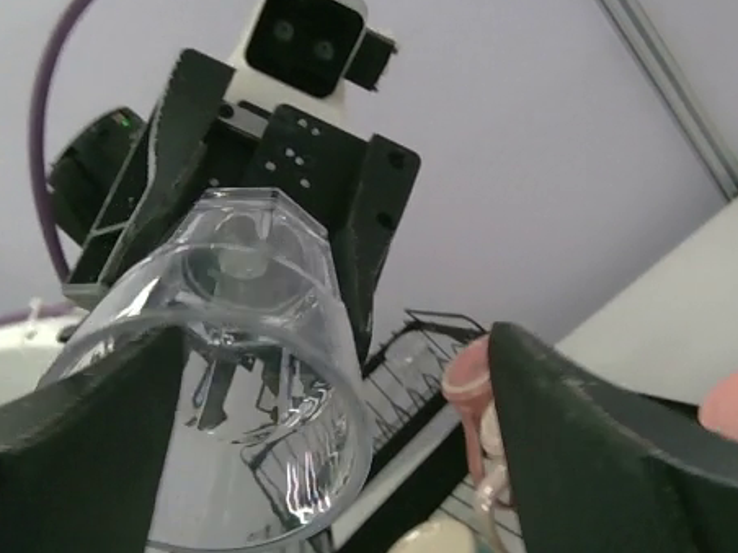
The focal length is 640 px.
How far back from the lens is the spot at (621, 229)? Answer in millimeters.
About 868 mm.
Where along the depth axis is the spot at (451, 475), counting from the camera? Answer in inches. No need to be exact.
26 in from the camera.
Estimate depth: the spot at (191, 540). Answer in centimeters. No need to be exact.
Approximately 14 cm.
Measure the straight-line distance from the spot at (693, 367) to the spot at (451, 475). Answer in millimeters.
About 257 mm, straight-line.
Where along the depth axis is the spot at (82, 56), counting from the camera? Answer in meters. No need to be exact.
0.73 m, roughly.
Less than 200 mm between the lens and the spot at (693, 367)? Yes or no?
no
